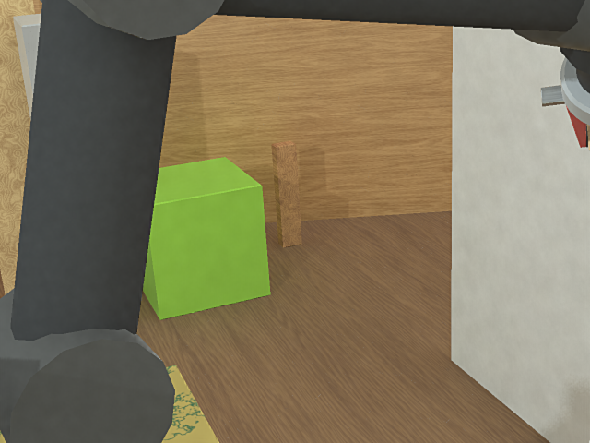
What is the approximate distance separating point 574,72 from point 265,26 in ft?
8.712

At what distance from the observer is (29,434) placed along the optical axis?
49.2 cm

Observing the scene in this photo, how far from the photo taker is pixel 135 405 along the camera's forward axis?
1.715ft

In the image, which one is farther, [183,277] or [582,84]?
[183,277]

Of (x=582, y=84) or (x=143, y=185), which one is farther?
(x=582, y=84)

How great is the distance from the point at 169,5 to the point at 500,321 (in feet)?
5.826

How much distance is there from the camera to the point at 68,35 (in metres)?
0.472

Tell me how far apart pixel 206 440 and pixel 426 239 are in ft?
8.430

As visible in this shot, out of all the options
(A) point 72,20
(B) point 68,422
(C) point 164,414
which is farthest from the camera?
(C) point 164,414

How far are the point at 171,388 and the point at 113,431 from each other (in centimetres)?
4.3

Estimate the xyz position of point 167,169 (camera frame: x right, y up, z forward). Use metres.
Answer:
(-0.442, 0.180, 2.937)

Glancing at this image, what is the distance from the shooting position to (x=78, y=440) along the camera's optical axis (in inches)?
20.06

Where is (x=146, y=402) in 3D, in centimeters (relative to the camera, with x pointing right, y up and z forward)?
(-9.2, -11.2, 52.6)

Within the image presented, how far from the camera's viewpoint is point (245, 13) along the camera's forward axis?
1.661 ft

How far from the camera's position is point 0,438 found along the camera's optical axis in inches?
29.61

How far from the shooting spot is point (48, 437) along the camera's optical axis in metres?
0.498

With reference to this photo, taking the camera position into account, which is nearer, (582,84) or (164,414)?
(164,414)

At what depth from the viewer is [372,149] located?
11.177ft

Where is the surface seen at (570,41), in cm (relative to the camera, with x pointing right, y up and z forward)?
(17.8, 11.7, 54.9)

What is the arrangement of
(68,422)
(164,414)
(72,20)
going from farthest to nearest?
(164,414) → (68,422) → (72,20)

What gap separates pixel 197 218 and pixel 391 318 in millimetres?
682

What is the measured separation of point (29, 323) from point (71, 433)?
70 mm

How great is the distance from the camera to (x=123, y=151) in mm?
492
